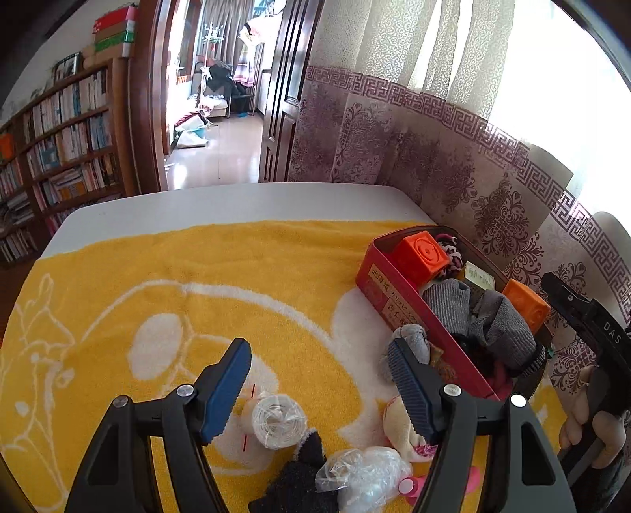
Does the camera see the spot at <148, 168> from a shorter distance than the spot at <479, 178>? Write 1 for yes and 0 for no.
0
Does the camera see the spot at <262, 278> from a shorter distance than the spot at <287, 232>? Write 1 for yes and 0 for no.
1
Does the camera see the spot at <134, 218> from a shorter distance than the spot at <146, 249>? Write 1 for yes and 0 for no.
0
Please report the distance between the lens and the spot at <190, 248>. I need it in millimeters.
281
